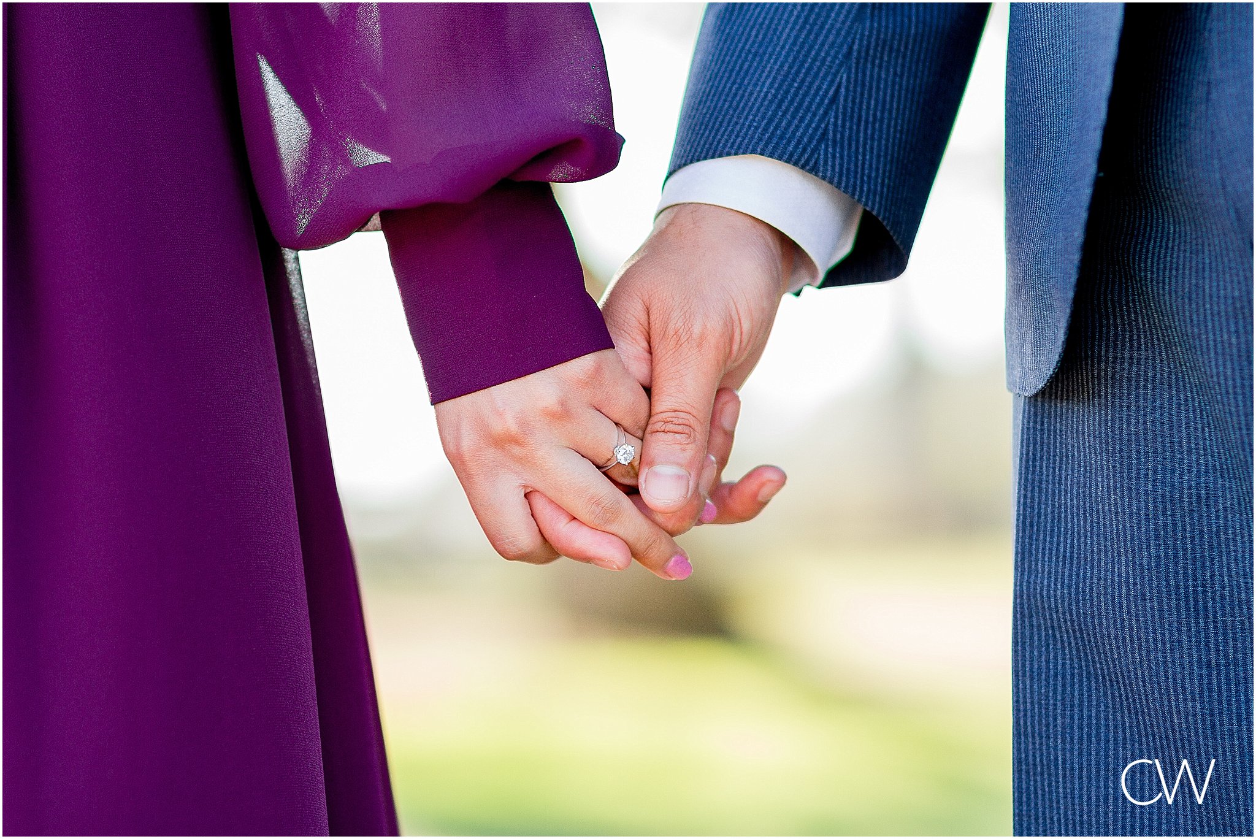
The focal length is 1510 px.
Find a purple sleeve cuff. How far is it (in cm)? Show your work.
Position in the image: (491, 289)
Opposite edges: (416, 208), (562, 362)
Span in pixels = √((562 − 416)² + (362 − 208)²) = 212 px
Actual span ≈ 8.3 cm
Distance = focal length × actual span ÷ span in pixels = 1510 × 8.3 ÷ 212 = 59.1 cm
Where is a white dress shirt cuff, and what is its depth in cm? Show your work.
Position in the image: (775, 205)
Opposite edges: (677, 170), (853, 240)
Span in pixels = √((853 − 677)² + (240 − 170)²) = 189 px
Actual span ≈ 8.8 cm
Distance = focal length × actual span ÷ span in pixels = 1510 × 8.8 ÷ 189 = 70.3 cm
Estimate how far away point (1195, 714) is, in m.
0.534
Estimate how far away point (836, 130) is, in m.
0.667
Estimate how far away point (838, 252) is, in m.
0.733
